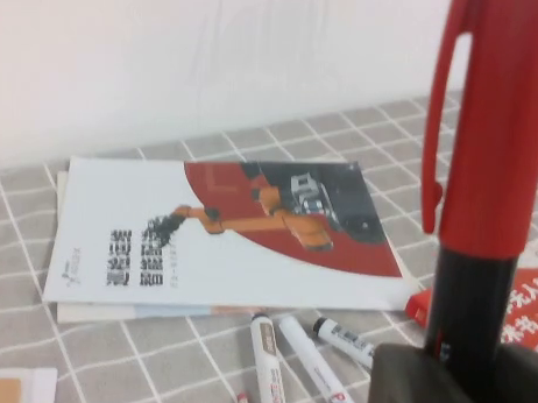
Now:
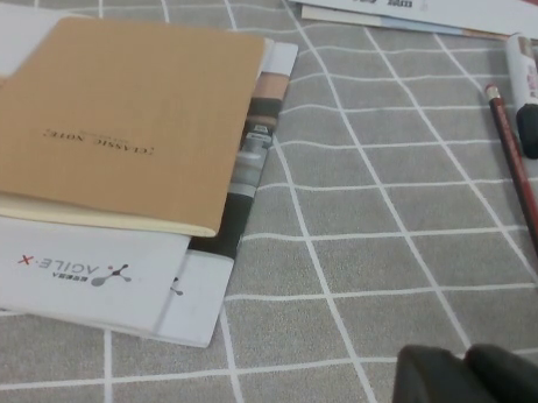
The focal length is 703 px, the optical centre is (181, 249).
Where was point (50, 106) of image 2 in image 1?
out of view
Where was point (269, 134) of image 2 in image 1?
out of view
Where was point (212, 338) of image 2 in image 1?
out of view
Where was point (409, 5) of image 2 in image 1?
[160, 280]
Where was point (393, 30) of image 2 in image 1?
[148, 321]
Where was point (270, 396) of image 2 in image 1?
out of view
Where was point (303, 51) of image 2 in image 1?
[63, 376]
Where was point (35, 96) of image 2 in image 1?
out of view
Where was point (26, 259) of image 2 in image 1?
out of view
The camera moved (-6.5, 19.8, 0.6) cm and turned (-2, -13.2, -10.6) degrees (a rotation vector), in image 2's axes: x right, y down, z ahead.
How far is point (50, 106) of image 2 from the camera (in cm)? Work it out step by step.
Match in image 1: out of view, so can't triangulate
Estimated depth: about 38.9 cm
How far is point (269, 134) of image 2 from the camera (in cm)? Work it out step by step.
Match in image 1: out of view, so can't triangulate
Estimated depth: about 39.9 cm
